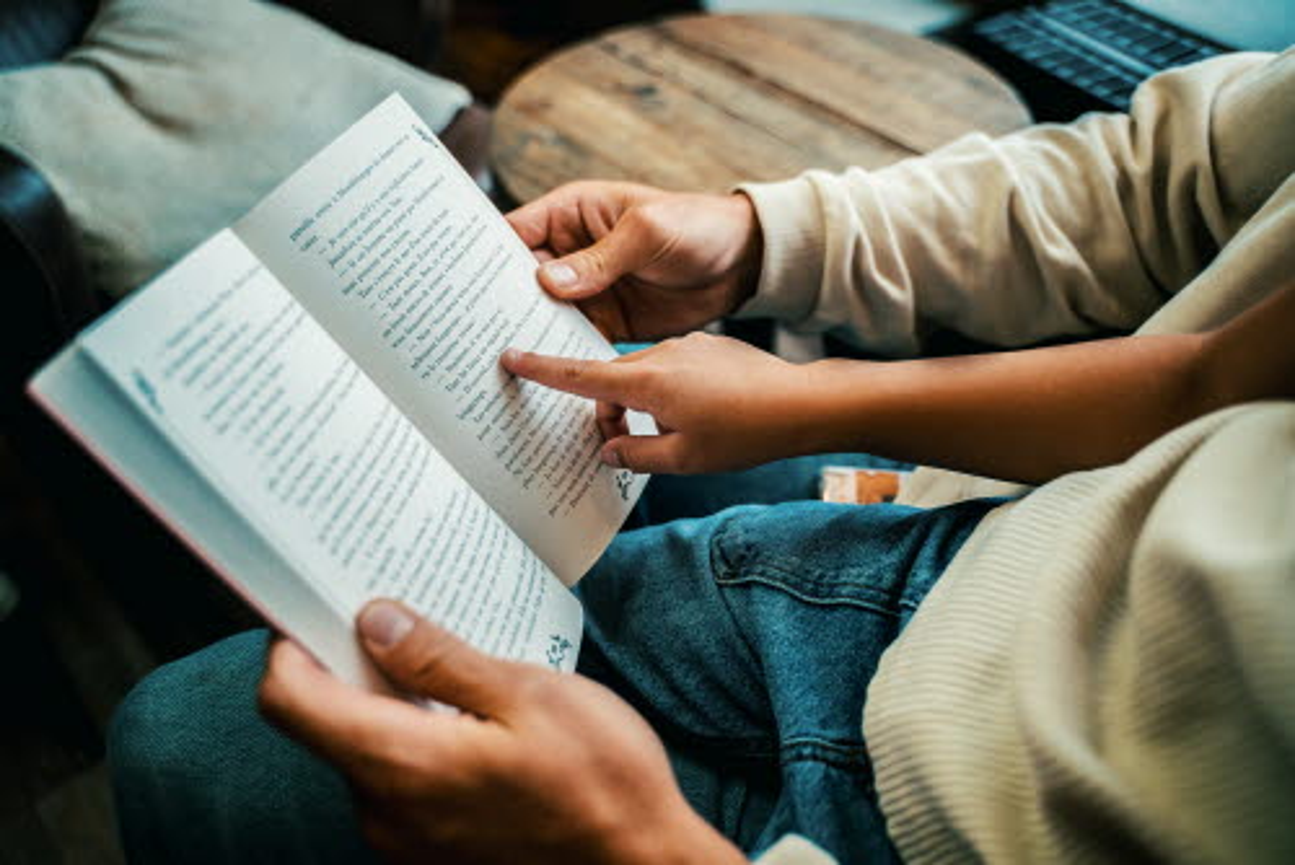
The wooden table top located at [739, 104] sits 760 mm from the camera.
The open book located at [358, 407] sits 339 mm from the camera.
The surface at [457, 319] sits 397 mm from the camera.
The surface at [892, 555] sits 394 mm from the camera.
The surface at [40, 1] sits 876 mm from the camera.
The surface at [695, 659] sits 407 mm from the camera.
